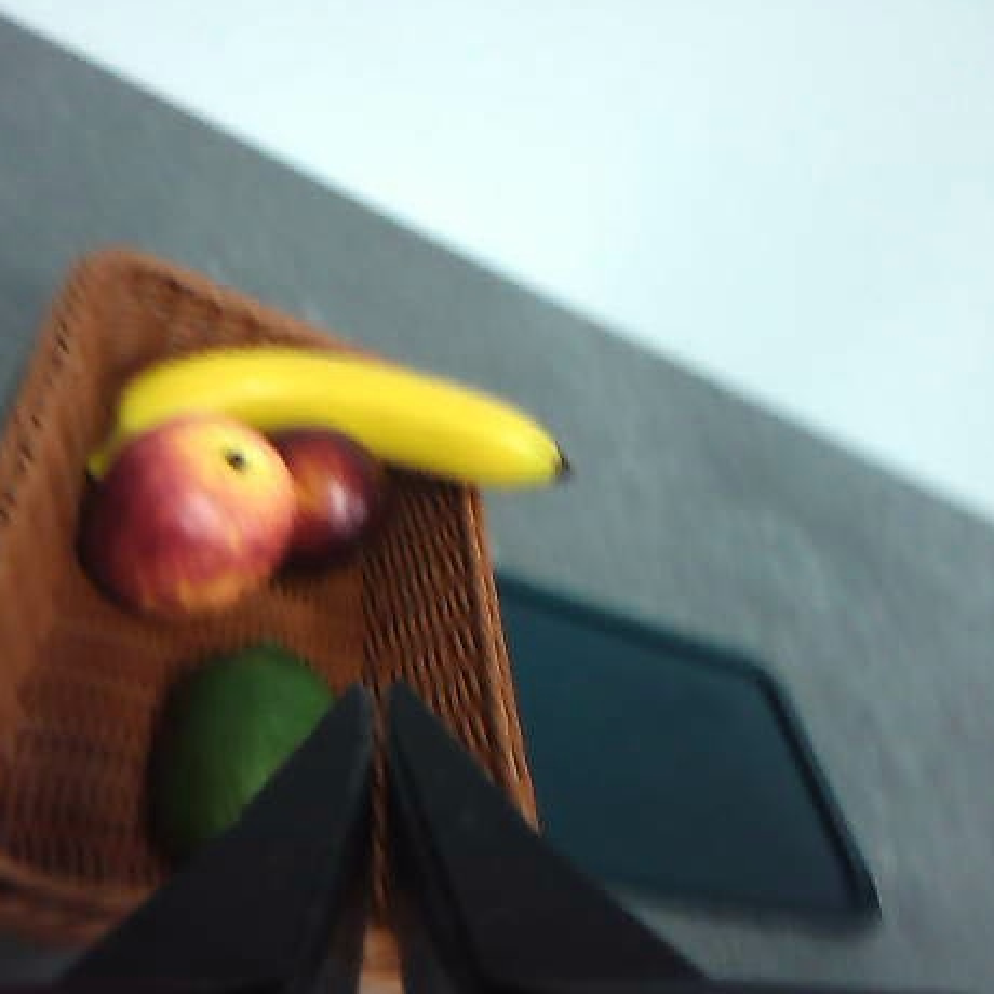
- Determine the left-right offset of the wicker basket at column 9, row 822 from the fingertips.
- I'd say 4.4 inches left.
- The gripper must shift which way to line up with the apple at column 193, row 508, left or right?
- I'm going with left.
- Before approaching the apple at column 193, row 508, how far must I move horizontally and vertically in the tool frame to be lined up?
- The gripper should go 2.5 inches left and 2.1 inches down.
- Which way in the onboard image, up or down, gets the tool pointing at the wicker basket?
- I'd say down.
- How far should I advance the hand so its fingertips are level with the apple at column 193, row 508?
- 7.7 inches or so.
